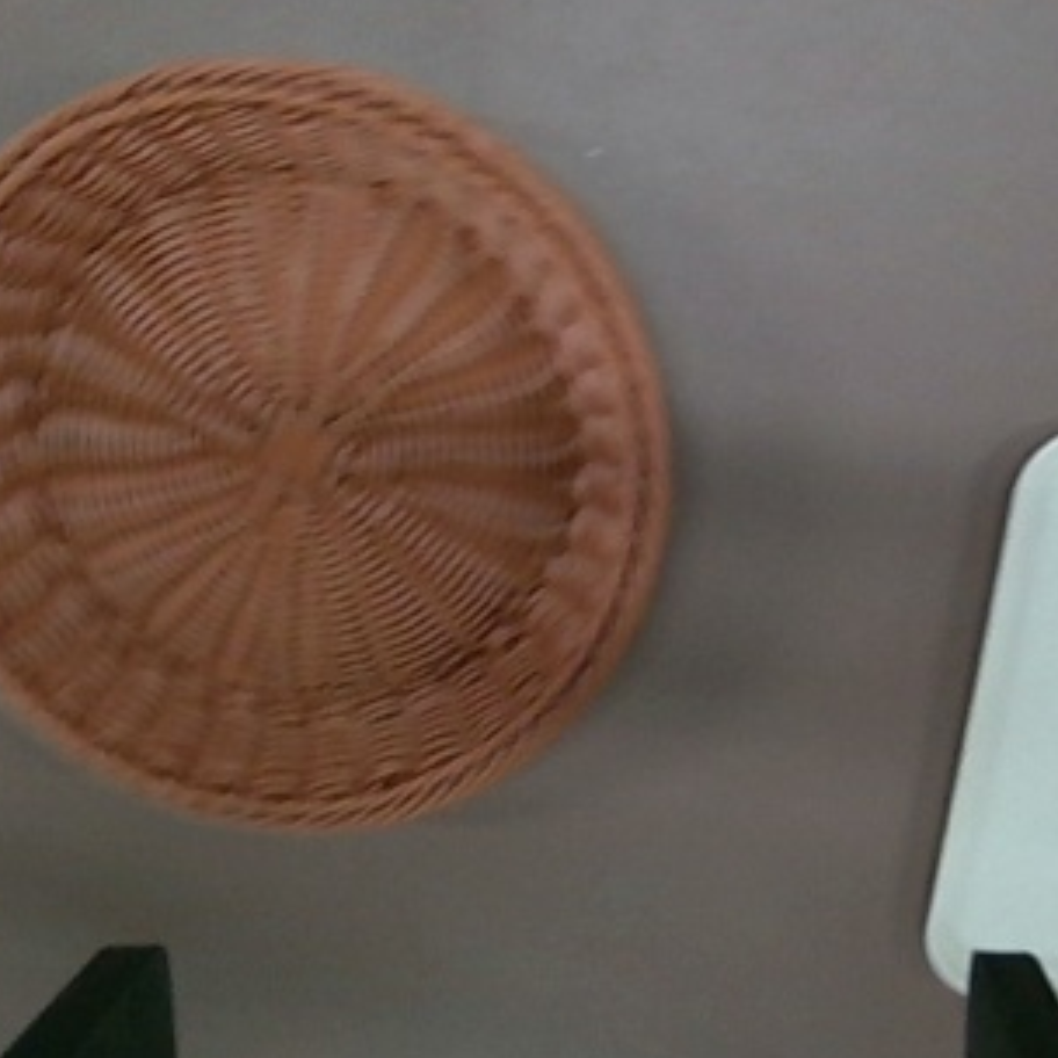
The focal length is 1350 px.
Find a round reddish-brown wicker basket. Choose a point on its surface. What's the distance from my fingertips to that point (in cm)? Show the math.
Where the fingertips would meet: pixel (580, 969), depth ≈ 16.3 cm
Round reddish-brown wicker basket: pixel (273, 412), depth ≈ 53.9 cm
Ahead = object depth - fingertip depth = 53.9 - 16.3 = 37.6 cm
Right of the fingertips ≈ -15.1 cm
Down from the fingertips ≈ -10.2 cm
Distance = √(ahead² + right² + down²) = √(37.6² + (-15.1)² + (-10.2)²) = 41.8 cm
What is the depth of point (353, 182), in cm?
51.6
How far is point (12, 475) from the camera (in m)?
0.537
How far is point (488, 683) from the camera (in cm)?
55.0
